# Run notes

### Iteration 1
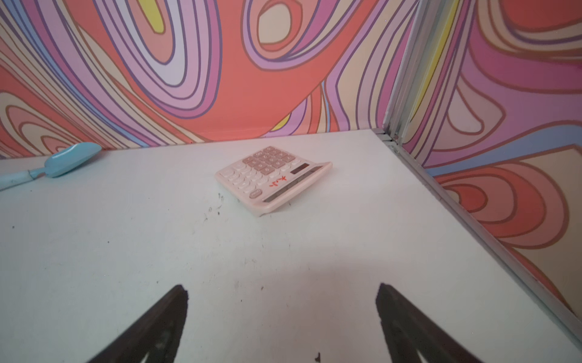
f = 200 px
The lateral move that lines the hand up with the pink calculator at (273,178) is 5 millimetres to the left.

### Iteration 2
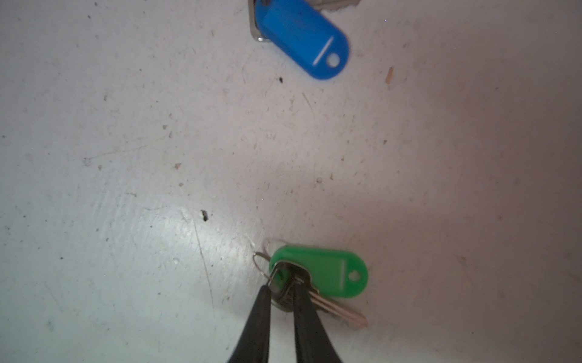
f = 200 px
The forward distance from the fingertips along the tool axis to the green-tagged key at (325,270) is 10 millimetres.
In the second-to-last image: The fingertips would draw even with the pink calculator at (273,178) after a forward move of 189 millimetres.

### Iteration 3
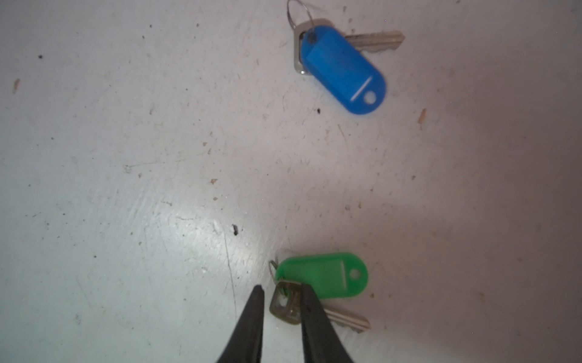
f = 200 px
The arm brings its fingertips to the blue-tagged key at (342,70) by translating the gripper 32 millimetres to the right, 88 millimetres up and 48 millimetres forward.
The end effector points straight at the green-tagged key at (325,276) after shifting 24 millimetres to the right and 0 millimetres up.

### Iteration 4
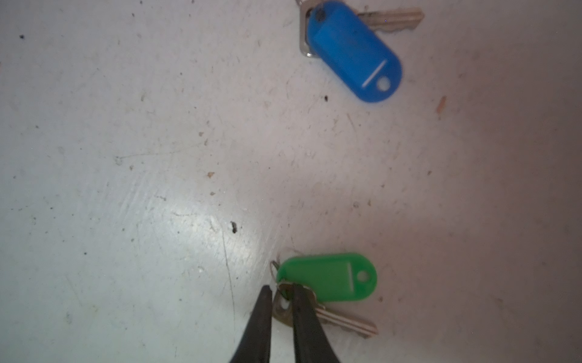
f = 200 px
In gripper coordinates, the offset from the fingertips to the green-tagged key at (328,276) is 25 millimetres to the right, 5 millimetres up and 6 millimetres forward.
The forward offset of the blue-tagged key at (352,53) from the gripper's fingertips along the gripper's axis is 40 millimetres.
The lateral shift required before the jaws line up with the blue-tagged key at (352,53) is 33 millimetres to the right.
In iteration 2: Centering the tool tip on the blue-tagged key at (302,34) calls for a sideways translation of 12 millimetres to the right.
